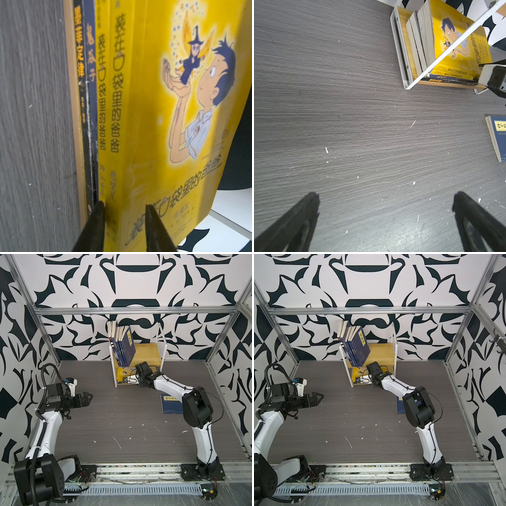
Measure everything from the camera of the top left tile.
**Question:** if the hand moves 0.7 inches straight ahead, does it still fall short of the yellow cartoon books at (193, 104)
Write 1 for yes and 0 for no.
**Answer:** 1

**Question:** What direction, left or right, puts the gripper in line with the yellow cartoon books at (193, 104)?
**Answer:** Right.

